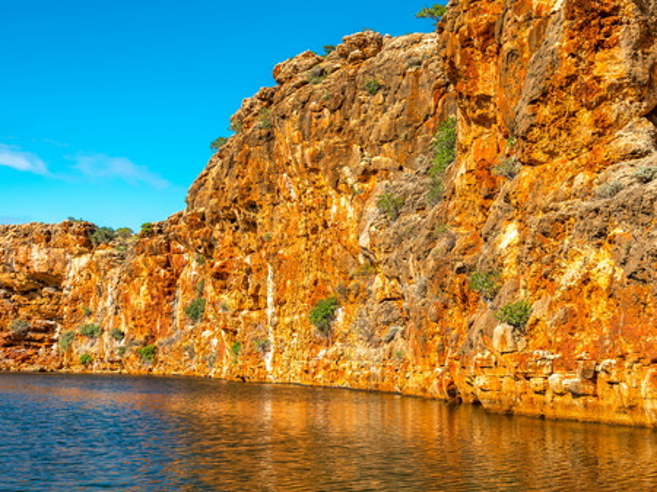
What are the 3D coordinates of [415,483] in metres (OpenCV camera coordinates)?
(2.61, 7.12, 18.90)

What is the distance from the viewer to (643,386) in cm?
2996

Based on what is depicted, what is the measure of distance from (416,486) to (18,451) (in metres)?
15.8

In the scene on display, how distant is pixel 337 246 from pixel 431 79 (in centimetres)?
2107

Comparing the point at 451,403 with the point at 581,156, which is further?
the point at 451,403

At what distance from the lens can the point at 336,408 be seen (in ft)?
149

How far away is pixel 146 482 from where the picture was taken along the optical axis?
19723mm

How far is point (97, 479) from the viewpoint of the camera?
20036 millimetres

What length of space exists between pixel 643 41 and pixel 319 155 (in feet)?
149

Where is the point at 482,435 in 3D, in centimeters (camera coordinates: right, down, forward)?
(717, 881, 2928)

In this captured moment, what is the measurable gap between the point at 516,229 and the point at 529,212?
2201 mm

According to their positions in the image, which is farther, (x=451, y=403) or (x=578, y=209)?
(x=451, y=403)

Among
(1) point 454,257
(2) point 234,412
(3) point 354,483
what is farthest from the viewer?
(1) point 454,257

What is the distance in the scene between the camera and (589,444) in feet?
84.7

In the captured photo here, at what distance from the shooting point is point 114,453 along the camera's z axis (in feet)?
82.8

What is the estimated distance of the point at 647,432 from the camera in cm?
2825

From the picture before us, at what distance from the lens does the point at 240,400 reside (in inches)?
2072

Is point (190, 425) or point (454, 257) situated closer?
point (190, 425)

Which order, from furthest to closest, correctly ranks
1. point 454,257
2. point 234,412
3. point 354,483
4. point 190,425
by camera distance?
point 454,257, point 234,412, point 190,425, point 354,483

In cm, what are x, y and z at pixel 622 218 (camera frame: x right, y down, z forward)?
(1525, -143, 3299)

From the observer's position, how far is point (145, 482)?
64.7ft

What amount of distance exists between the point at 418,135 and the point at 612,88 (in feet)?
105

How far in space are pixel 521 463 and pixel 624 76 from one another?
25.8m
